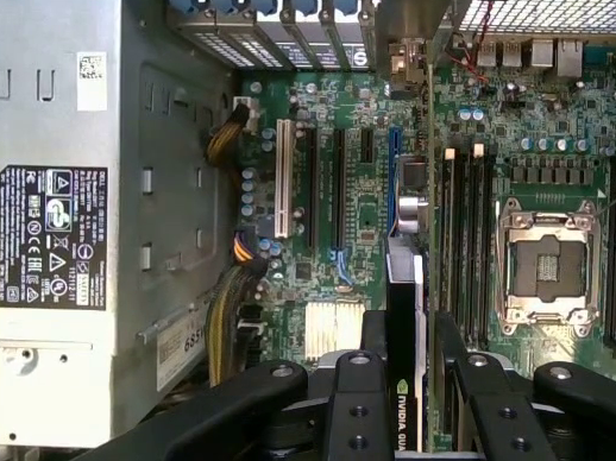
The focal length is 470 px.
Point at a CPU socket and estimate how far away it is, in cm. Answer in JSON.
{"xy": [547, 251], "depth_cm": 34.7}
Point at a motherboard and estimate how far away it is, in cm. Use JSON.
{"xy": [550, 165], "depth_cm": 34.6}
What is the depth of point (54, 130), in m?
0.208
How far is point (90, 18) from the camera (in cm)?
20.6
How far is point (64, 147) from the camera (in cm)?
20.8
